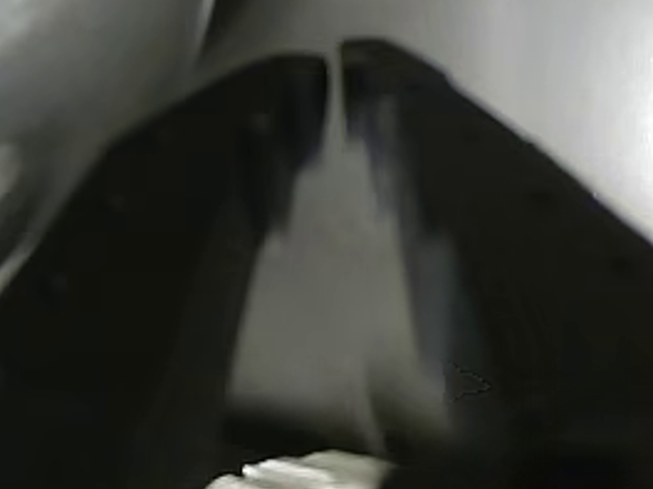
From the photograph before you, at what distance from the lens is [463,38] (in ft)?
0.53

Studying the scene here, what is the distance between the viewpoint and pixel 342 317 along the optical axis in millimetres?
233

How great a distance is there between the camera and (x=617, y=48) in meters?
0.14

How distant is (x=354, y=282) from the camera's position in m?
0.22

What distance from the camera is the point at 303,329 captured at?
0.25 metres

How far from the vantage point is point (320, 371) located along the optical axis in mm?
252
